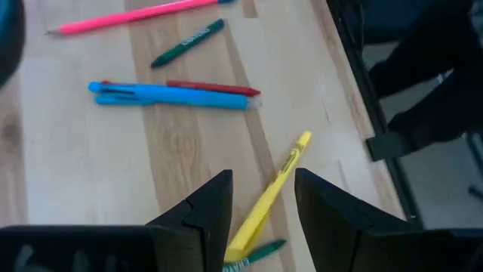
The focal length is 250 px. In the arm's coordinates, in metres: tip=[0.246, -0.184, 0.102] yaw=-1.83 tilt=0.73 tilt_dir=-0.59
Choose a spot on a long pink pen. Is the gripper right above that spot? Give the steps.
Long pink pen: at (72, 29)
Going straight down, the gripper lands at: (220, 200)
Gap right in the picture ≈ -0.137 m
Gap up in the picture ≈ 0.141 m
Picture right, in the arm's axes = (cos(yaw), sin(yaw)) = (cos(-1.83), sin(-1.83)) = (-0.256, -0.967)
Picture up, in the arm's axes = (-sin(yaw), cos(yaw)) = (0.967, -0.256)
Move = gap right × picture right + gap up × picture up = -0.137 × (-0.256, -0.967) + 0.141 × (0.967, -0.256) = (0.171, 0.096) m
New position = tip + move = (0.246, -0.184) + (0.171, 0.096) = (0.417, -0.088) m
Distance to move = √(0.171² + 0.096²) = 0.196 m
Lined up (within 0.02 m)? 0.196 ≥ 0.02, so no
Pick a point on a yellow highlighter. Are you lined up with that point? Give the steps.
Yellow highlighter: at (244, 242)
Going straight down, the gripper lands at: (220, 200)
Gap right in the picture ≈ 0.018 m
Gap up in the picture ≈ -0.033 m
Picture right, in the arm's axes = (cos(yaw), sin(yaw)) = (cos(-1.83), sin(-1.83)) = (-0.256, -0.967)
Picture up, in the arm's axes = (-sin(yaw), cos(yaw)) = (0.967, -0.256)
Move = gap right × picture right + gap up × picture up = 0.018 × (-0.256, -0.967) + (-0.033) × (0.967, -0.256) = (-0.037, -0.009) m
New position = tip + move = (0.246, -0.184) + (-0.037, -0.009) = (0.209, -0.193) m
Distance to move = √((-0.037)² + (-0.009)²) = 0.038 m
Lined up (within 0.02 m)? 0.038 ≥ 0.02, so no
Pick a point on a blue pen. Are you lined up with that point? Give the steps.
Blue pen: at (116, 94)
Going straight down, the gripper lands at: (220, 200)
Gap right in the picture ≈ -0.092 m
Gap up in the picture ≈ 0.082 m
Picture right, in the arm's axes = (cos(yaw), sin(yaw)) = (cos(-1.83), sin(-1.83)) = (-0.256, -0.967)
Picture up, in the arm's axes = (-sin(yaw), cos(yaw)) = (0.967, -0.256)
Move = gap right × picture right + gap up × picture up = -0.092 × (-0.256, -0.967) + 0.082 × (0.967, -0.256) = (0.103, 0.068) m
New position = tip + move = (0.246, -0.184) + (0.103, 0.068) = (0.349, -0.116) m
Distance to move = √(0.103² + 0.068²) = 0.123 m
Lined up (within 0.02 m)? 0.123 ≥ 0.02, so no
